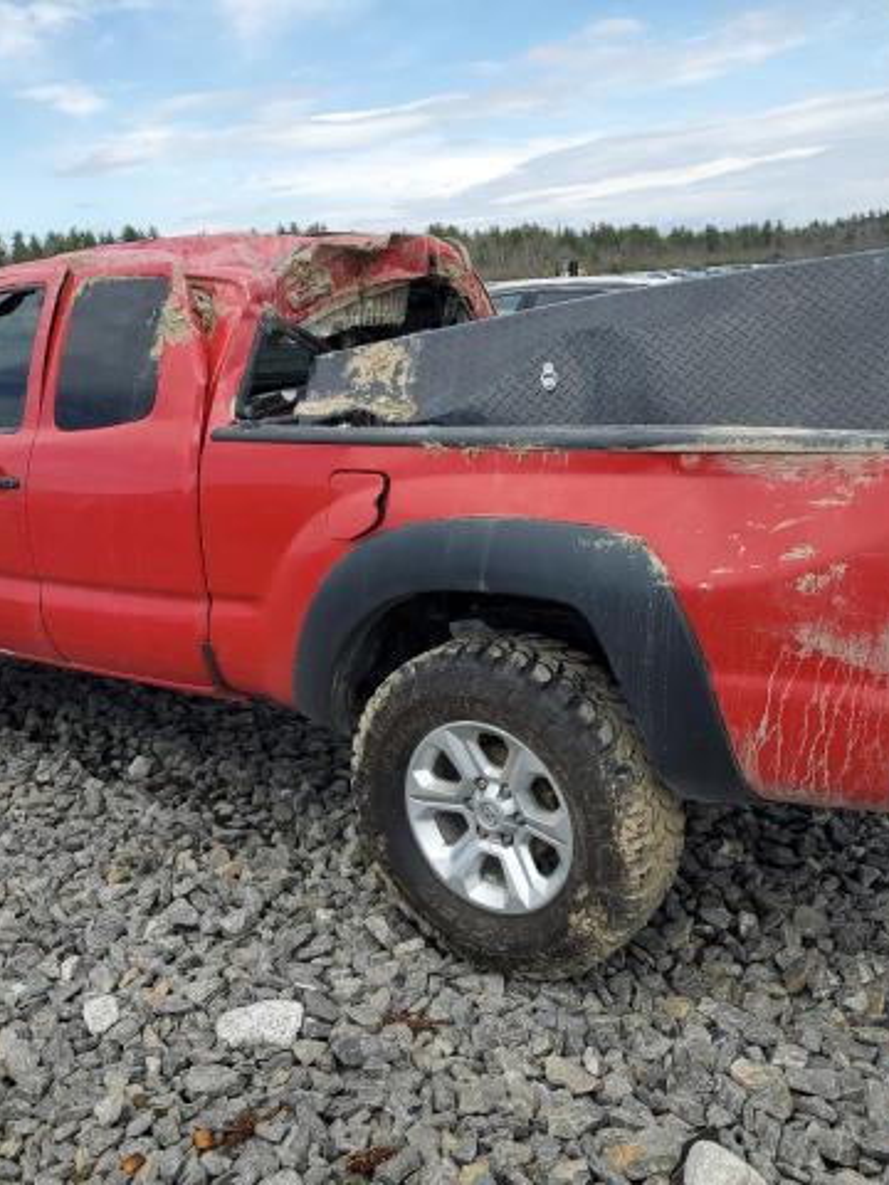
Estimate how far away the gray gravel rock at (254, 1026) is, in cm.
286.9
